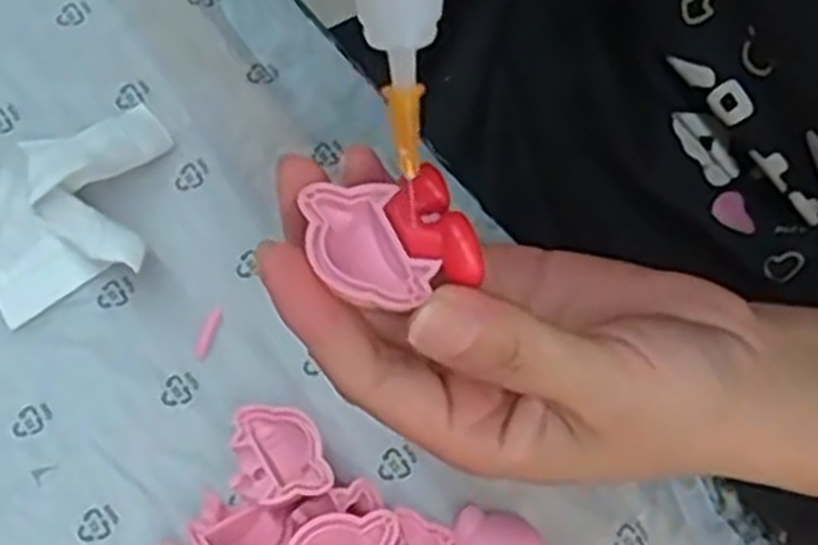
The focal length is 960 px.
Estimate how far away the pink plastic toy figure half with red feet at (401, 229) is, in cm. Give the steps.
Edges: (307, 257), (474, 227)
Physical size: about 3.6 cm
Size in the image = sqrt((474 - 307)^2 + (257 - 227)^2) = 170 px
Depth = focal length * physical size / size in the image = 960 * 3.6 / 170 = 20.3 cm
